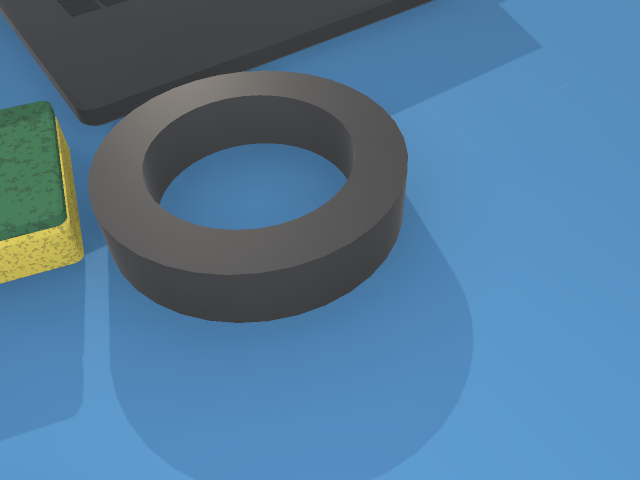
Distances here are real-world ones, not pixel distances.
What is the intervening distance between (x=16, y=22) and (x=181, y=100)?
143 millimetres

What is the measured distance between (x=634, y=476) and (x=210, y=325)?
0.128 m

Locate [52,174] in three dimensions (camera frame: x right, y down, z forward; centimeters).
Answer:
(-9.3, -2.3, 21.1)

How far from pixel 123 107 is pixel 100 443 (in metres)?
0.158

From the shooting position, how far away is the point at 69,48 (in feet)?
0.980

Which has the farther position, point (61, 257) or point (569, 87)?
point (569, 87)

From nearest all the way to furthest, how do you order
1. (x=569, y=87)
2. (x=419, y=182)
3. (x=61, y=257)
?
(x=61, y=257)
(x=419, y=182)
(x=569, y=87)

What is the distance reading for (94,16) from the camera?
322mm

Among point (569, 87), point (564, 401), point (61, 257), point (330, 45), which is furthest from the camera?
point (330, 45)

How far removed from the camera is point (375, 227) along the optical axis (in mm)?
192

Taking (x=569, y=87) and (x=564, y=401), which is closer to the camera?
(x=564, y=401)

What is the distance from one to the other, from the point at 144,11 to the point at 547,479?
0.957 ft

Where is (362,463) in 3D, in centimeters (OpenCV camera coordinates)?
(1.1, 6.0, 16.3)

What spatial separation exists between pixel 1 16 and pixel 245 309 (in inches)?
10.74

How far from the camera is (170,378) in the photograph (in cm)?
18.3

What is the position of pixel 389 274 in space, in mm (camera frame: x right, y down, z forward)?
(24, 12, 208)

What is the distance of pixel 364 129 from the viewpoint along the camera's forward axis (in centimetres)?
22.6

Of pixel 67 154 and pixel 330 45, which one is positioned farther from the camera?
pixel 330 45

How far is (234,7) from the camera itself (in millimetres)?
324

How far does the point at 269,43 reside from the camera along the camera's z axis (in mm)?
299

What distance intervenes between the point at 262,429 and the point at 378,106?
13.0 cm

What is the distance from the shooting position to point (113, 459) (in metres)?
0.166

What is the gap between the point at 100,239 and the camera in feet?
0.735
